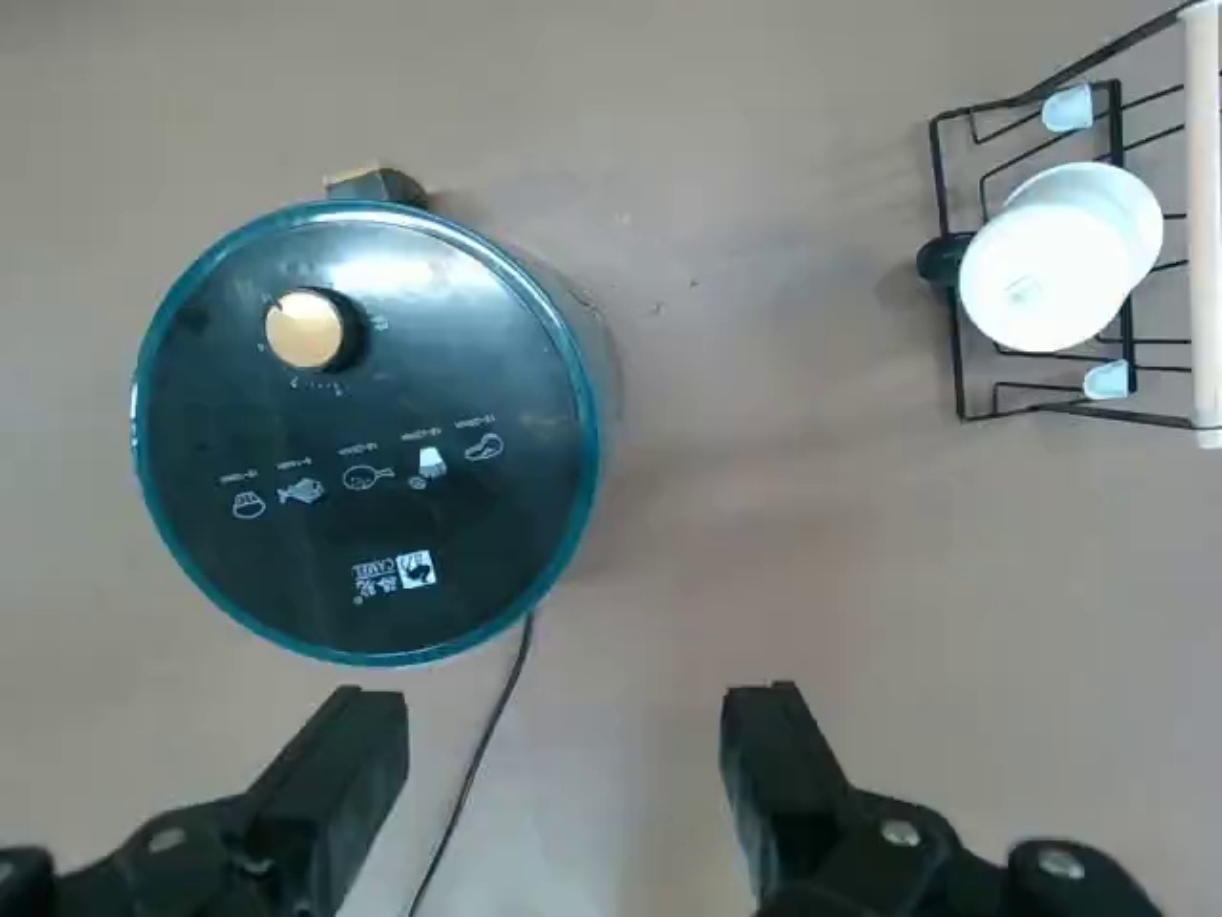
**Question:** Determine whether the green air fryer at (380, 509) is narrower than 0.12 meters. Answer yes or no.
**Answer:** no

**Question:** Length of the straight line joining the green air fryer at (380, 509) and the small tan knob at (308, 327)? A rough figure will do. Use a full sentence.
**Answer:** The straight-line distance between the green air fryer at (380, 509) and the small tan knob at (308, 327) is 0.08 meters.

